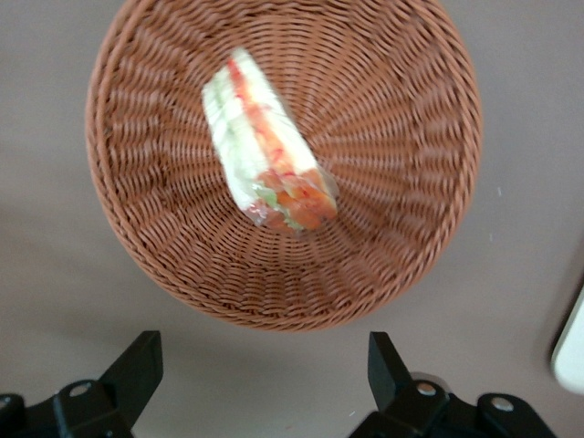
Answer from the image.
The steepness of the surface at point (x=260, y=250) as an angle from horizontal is 12°.
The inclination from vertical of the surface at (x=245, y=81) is 41°.
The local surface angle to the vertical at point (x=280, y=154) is 55°.
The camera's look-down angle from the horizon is 76°.
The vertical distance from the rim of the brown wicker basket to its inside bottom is 4.4 centimeters.
